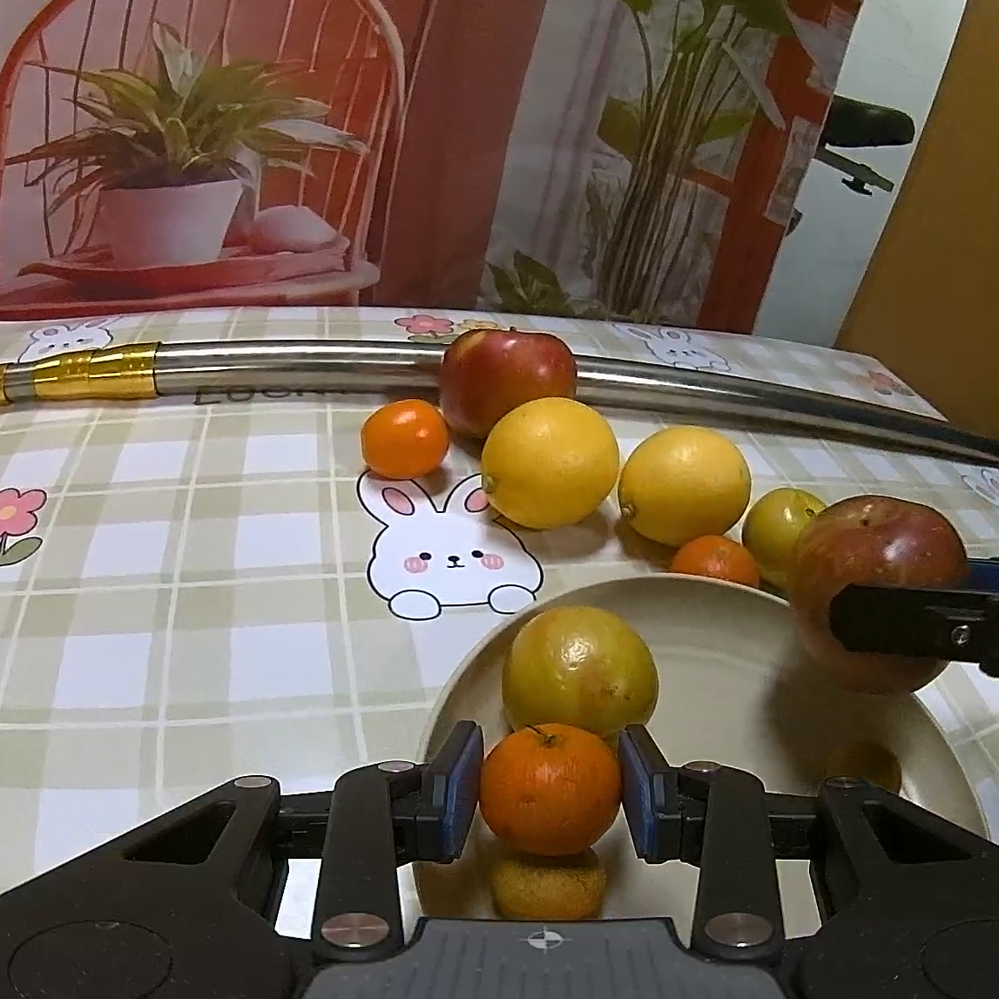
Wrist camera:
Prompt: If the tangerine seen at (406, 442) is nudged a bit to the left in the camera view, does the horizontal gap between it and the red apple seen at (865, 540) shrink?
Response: no

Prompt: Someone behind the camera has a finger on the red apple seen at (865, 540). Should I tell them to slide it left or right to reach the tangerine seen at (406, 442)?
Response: left

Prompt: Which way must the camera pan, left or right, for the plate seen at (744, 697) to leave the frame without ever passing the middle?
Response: left

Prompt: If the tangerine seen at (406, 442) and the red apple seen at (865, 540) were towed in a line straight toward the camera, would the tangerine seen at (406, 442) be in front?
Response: no

